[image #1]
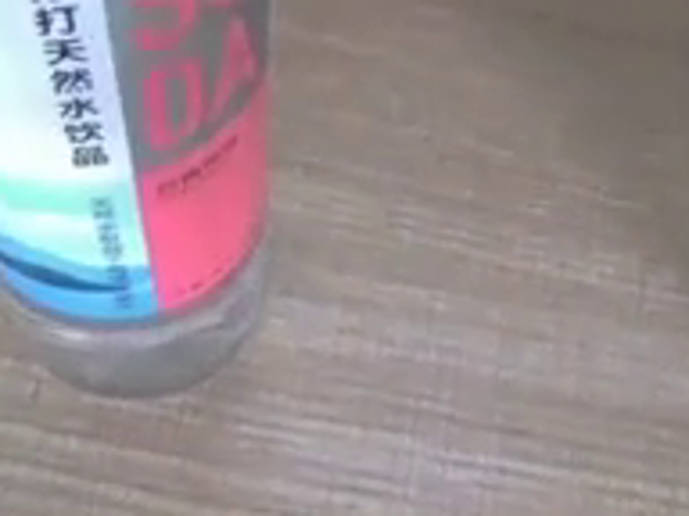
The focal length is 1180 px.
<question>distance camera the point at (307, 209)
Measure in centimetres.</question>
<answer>27.2 cm.</answer>
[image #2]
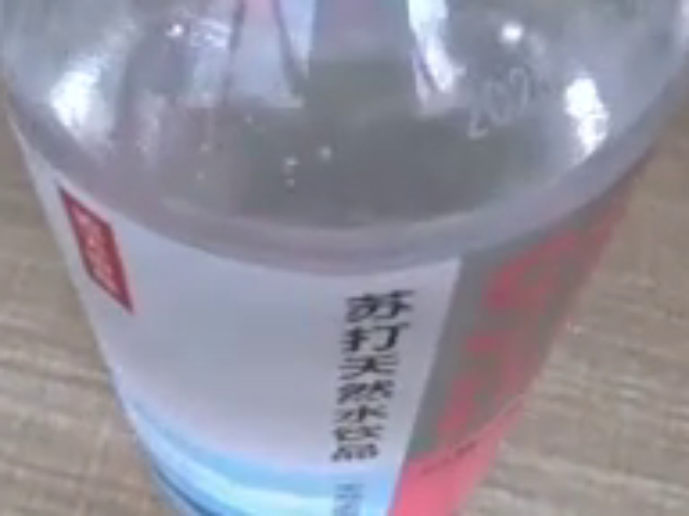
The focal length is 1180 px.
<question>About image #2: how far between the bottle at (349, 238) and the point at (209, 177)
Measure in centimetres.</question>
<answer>1.0 cm.</answer>
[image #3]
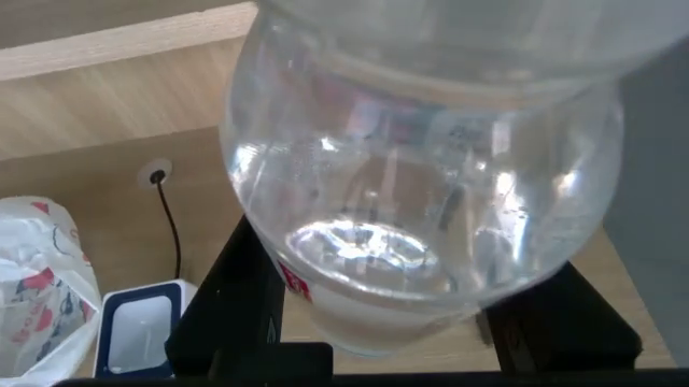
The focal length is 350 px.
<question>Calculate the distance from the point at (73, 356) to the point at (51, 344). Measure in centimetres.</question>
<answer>9.5 cm.</answer>
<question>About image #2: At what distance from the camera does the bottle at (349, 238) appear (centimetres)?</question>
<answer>7.4 cm.</answer>
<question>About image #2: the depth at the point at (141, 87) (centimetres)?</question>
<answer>7.1 cm.</answer>
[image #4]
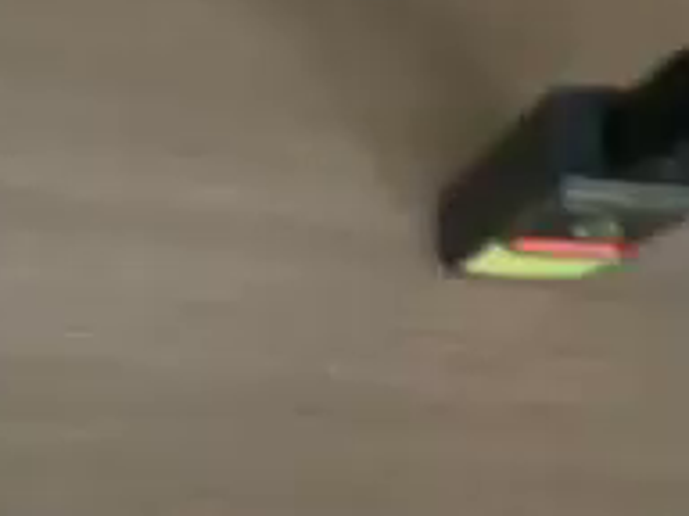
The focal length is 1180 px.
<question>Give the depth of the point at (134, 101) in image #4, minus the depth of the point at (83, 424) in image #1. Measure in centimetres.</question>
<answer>19.0 cm.</answer>
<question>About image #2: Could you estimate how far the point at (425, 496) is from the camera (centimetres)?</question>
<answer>13.9 cm.</answer>
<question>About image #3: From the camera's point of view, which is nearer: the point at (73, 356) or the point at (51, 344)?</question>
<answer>The point at (73, 356).</answer>
